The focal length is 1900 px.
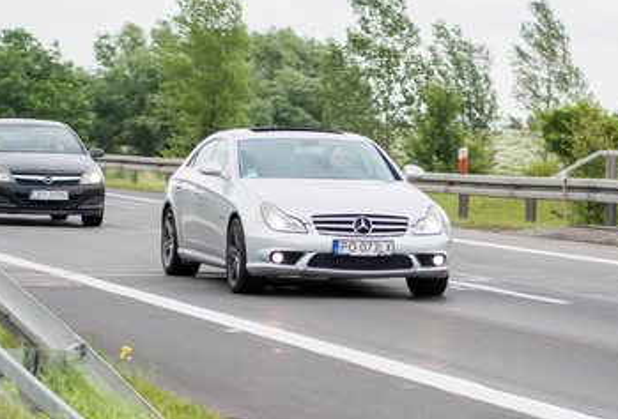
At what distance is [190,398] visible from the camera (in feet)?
32.4

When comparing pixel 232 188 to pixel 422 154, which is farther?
pixel 422 154

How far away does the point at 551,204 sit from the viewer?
123 feet

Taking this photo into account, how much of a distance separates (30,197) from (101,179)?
113 cm

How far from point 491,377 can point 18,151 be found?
18.5 metres

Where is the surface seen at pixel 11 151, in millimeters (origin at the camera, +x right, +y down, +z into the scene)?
(-4464, -877, 28614)

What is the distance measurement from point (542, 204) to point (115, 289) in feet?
75.6

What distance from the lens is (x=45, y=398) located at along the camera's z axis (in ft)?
26.0

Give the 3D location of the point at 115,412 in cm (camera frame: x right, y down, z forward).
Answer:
(-78, 83, 771)

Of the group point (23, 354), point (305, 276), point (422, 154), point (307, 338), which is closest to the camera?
point (23, 354)

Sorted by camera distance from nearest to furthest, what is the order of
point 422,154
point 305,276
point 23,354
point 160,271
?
point 23,354, point 305,276, point 160,271, point 422,154

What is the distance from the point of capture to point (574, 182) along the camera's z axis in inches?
1090

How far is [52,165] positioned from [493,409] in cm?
1880

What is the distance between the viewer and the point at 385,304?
15750 mm

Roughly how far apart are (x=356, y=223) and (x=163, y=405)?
285 inches

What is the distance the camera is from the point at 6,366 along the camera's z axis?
8.40 meters

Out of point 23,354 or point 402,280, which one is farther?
point 402,280

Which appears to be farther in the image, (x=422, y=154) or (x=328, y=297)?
(x=422, y=154)

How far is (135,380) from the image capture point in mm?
9826

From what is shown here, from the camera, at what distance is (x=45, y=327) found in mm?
8781

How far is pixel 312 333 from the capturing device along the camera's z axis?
43.4ft

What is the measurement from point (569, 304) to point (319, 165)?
286cm

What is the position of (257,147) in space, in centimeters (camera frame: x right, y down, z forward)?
(-48, -58, 1788)
